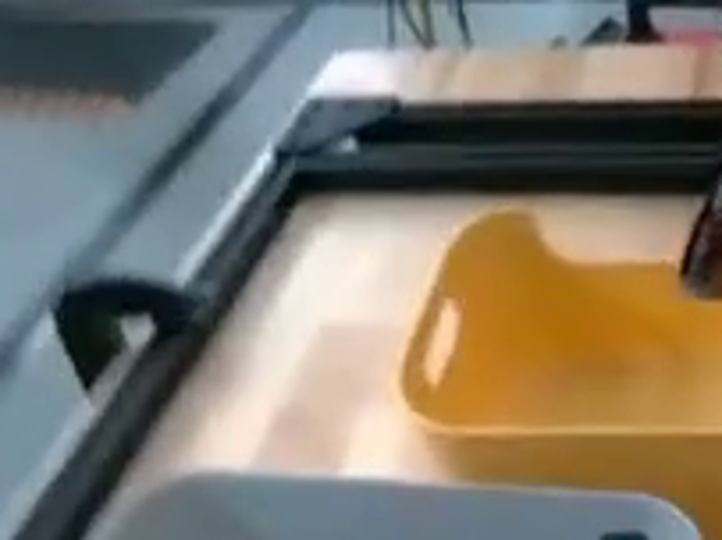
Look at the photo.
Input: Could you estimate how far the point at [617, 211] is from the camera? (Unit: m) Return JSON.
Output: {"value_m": 0.615}
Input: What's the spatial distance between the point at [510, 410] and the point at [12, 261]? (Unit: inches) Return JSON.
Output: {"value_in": 81.5}
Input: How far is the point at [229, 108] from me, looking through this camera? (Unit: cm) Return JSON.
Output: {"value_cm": 277.4}
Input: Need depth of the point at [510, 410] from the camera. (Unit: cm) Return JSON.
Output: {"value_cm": 50.1}
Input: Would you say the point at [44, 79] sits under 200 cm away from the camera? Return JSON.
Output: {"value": false}
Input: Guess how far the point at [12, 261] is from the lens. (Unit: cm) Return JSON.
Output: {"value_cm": 244.3}
